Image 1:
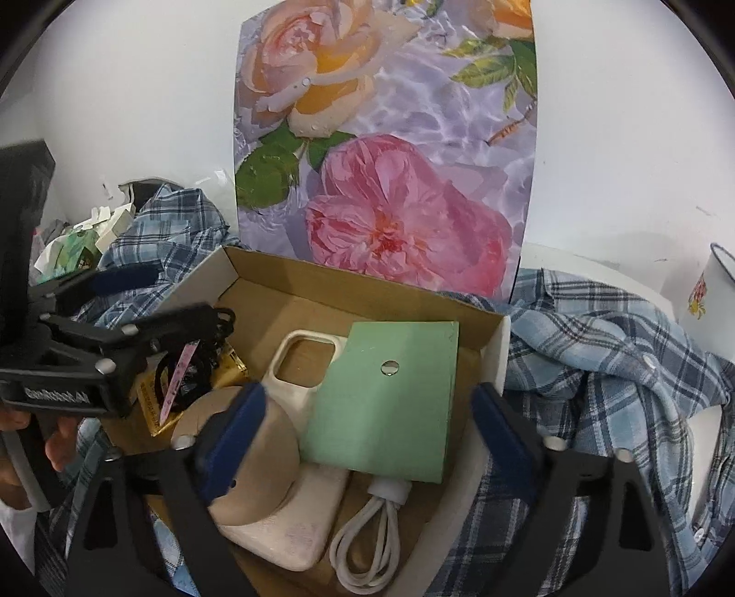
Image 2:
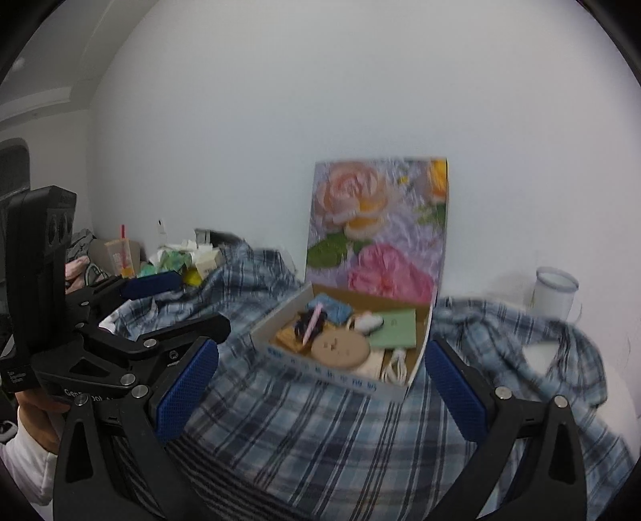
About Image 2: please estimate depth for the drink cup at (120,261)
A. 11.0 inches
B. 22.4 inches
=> B
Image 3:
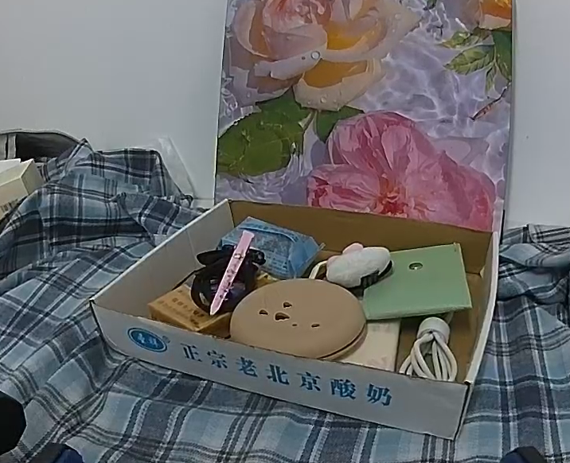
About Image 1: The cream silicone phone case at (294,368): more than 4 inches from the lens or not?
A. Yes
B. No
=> A
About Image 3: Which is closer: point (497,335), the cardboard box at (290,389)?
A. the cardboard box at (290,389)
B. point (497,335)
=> A
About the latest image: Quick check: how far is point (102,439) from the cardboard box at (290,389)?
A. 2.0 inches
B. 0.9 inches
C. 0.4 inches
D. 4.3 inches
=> D
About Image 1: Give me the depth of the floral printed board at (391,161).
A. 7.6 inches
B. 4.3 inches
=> A
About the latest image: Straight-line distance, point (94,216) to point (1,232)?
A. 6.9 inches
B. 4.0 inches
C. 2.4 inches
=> B
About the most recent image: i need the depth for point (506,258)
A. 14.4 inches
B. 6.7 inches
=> A
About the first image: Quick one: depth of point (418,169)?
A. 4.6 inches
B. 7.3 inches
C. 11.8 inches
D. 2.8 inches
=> B
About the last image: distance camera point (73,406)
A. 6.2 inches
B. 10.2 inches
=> B
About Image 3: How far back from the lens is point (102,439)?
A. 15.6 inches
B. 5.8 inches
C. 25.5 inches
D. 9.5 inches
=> D
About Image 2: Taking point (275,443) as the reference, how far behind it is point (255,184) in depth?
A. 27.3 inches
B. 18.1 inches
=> B
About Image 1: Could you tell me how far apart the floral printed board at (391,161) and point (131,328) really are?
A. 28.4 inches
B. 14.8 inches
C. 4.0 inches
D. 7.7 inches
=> D
